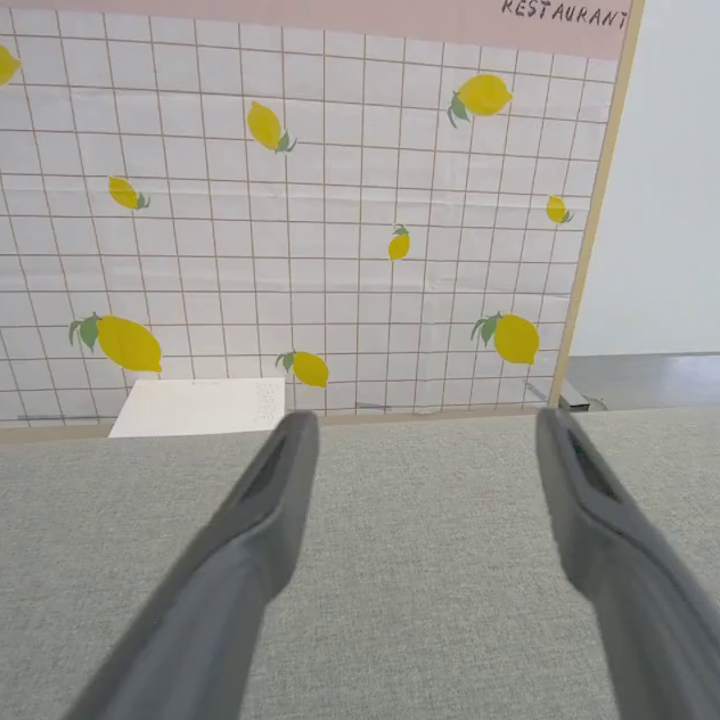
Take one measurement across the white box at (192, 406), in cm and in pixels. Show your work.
Actual size ≈ 22.2 cm
Endpoints: (122, 408), (285, 404)
Apparent size = √((285 - 122)² + (408 - 404)²) = 163 px
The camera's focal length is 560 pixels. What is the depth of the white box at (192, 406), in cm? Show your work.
Distance from the camera = focal length × actual size / apparent size = 560 × 22.2 / 163 = 76.3 cm
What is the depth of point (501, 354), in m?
0.919
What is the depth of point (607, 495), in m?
0.085
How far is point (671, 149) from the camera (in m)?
0.966
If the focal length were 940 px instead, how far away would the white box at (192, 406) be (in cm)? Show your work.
Distance from the camera = focal length × actual size / apparent size = 940 × 22.2 / 163 = 128.0 cm
